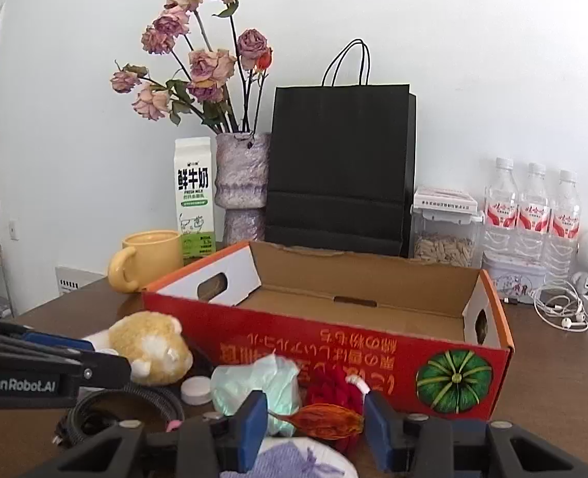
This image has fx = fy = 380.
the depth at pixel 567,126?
about 55.3 cm

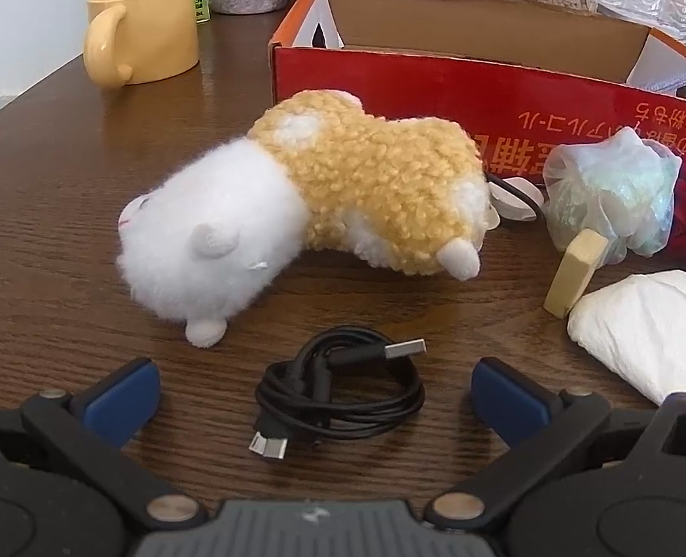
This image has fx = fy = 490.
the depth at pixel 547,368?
about 16.3 cm

